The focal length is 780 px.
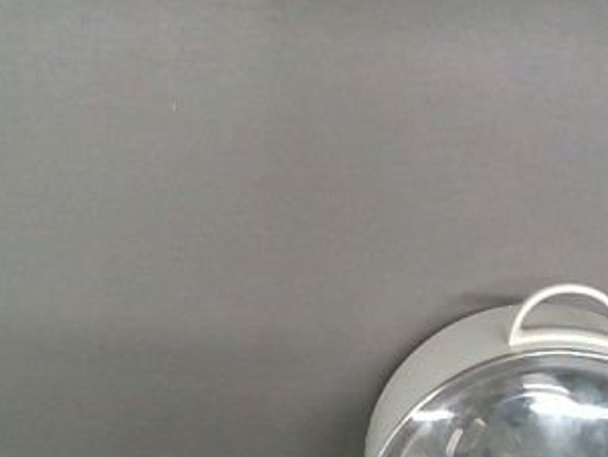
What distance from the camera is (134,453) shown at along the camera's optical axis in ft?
2.057

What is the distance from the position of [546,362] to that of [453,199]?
0.160 meters

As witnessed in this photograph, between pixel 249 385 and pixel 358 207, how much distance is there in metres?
0.162

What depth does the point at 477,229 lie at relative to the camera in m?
0.571

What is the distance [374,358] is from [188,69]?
25.5cm

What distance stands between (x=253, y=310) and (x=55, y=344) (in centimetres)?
15.8

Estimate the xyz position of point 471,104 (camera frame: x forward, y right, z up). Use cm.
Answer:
(56.1, 12.2, 9.0)

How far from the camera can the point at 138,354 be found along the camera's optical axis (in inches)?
24.29

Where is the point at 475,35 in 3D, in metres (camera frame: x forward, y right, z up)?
(0.556, 0.123, 0.138)

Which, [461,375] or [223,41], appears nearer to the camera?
[461,375]

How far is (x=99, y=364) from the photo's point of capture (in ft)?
2.040

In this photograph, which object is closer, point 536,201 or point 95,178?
point 536,201

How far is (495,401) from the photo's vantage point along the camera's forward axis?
1.820 ft

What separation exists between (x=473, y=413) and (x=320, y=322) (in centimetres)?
13.3

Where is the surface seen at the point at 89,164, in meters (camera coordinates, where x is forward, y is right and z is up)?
(0.604, -0.158, 0.047)

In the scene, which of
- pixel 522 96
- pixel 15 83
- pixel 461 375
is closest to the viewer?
pixel 461 375

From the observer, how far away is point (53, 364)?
62.7 centimetres

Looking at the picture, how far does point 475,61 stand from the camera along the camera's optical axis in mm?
558

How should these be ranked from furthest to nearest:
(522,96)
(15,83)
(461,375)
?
1. (15,83)
2. (522,96)
3. (461,375)

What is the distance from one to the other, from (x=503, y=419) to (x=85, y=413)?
1.067 ft

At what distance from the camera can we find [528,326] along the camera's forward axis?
1.574ft

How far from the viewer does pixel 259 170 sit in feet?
1.929
